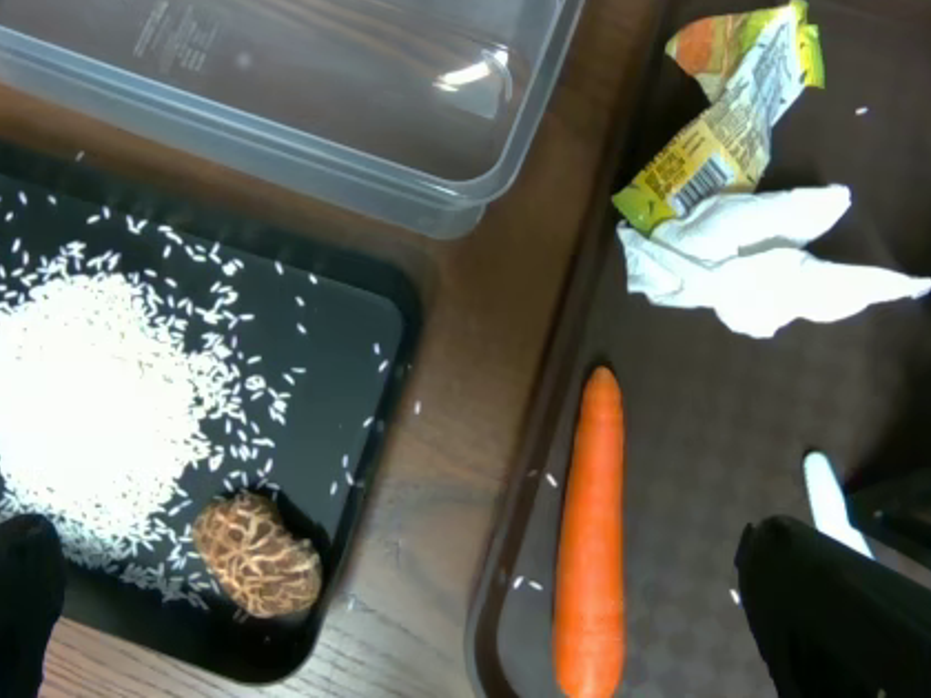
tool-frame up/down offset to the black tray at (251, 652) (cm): down: 21.0
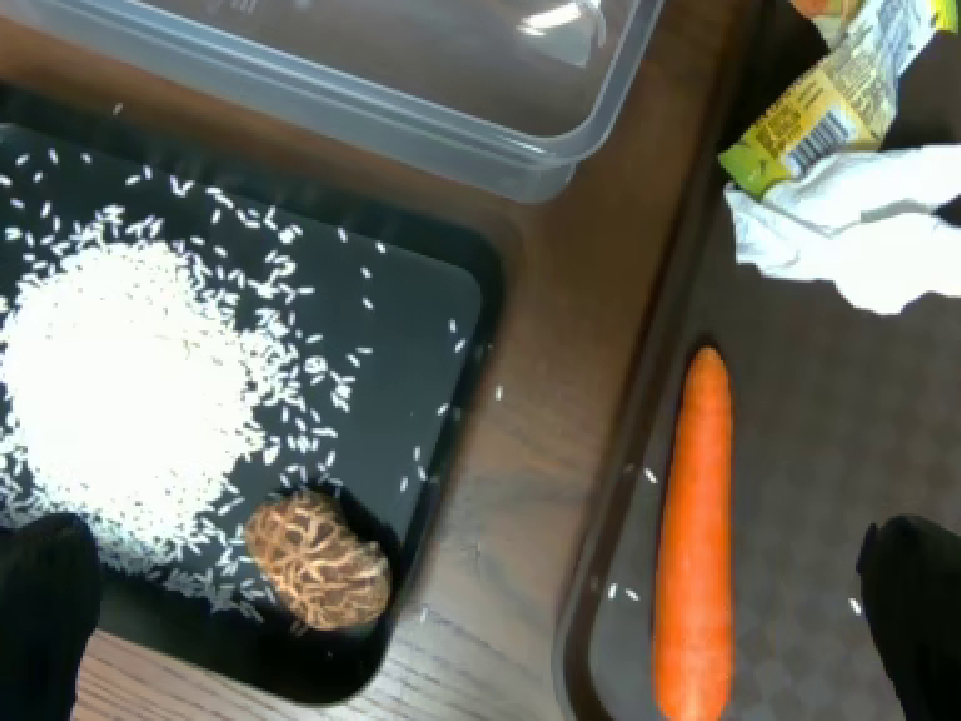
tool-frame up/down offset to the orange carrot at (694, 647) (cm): down: 18.5
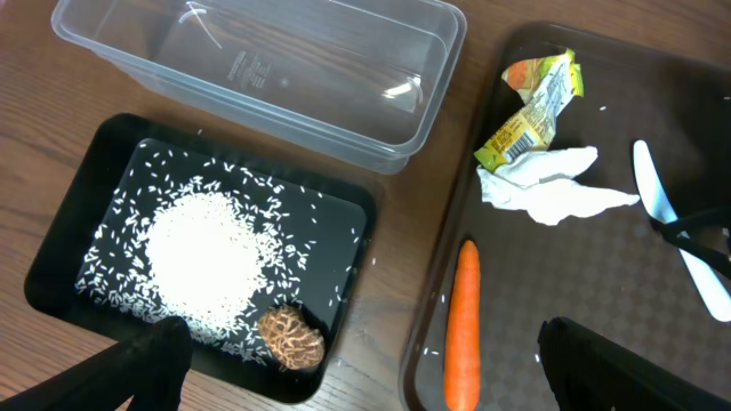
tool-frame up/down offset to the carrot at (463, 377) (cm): down: 18.4
